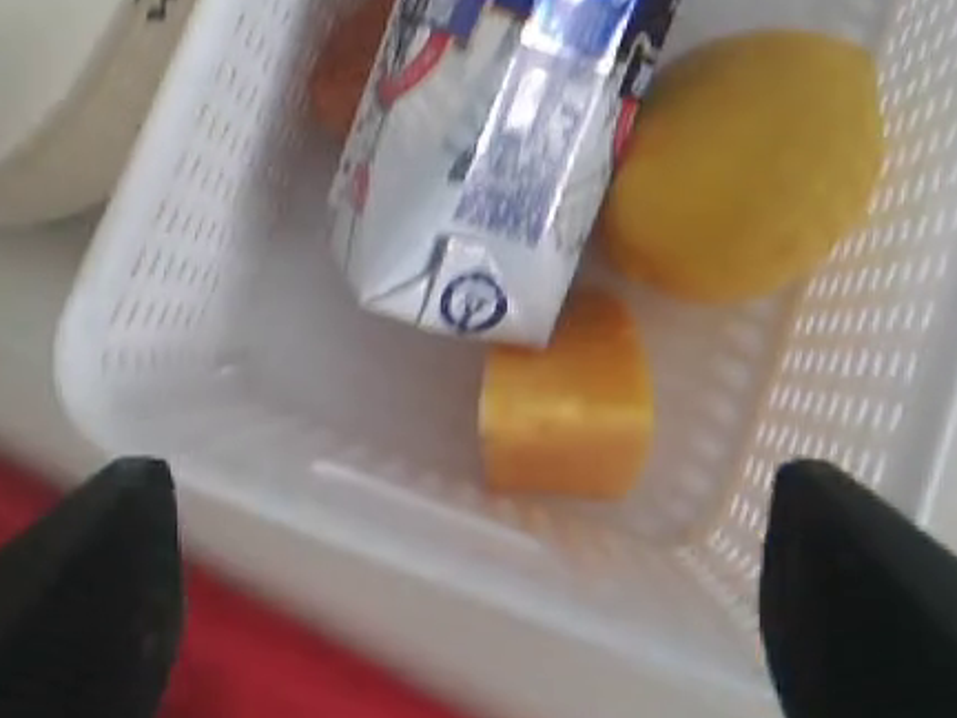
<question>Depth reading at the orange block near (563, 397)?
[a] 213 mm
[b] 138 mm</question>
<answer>a</answer>
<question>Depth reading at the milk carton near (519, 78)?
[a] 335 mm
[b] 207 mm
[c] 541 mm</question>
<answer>b</answer>
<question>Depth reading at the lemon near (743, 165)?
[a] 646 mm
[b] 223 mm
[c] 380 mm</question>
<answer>b</answer>
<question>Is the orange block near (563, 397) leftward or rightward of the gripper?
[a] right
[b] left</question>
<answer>a</answer>
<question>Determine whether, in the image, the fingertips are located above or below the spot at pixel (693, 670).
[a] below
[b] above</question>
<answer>b</answer>
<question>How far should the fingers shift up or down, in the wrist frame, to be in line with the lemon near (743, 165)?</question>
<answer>Up 8 mm</answer>
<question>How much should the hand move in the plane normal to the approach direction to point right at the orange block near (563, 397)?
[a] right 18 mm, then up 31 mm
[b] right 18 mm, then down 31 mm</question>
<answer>b</answer>
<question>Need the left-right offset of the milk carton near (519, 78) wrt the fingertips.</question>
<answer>Right 9 mm</answer>
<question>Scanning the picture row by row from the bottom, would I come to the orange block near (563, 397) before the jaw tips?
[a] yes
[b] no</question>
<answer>b</answer>
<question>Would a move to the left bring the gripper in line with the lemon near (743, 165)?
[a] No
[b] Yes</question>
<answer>a</answer>
